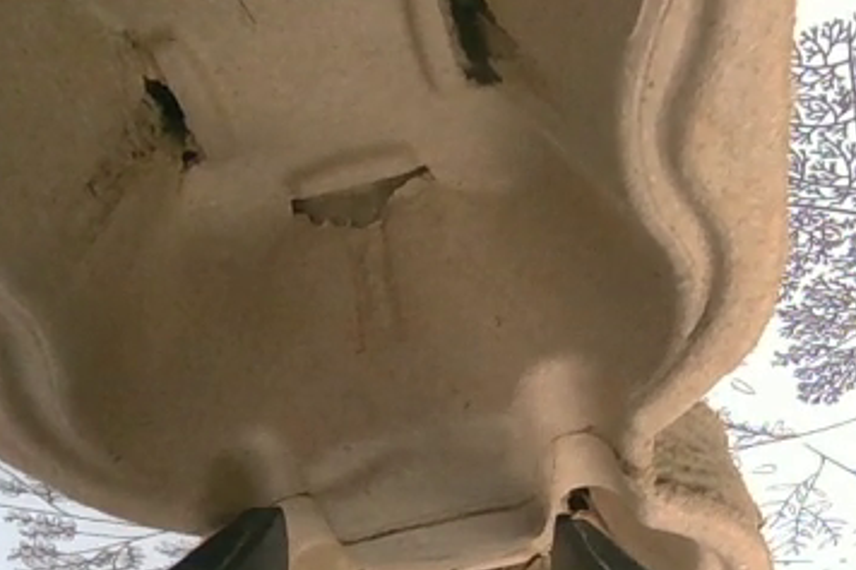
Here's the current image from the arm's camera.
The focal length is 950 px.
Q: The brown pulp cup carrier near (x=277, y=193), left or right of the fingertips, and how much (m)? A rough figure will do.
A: left by 0.02 meters
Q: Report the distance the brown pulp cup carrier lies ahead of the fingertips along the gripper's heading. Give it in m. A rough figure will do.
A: 0.04 meters
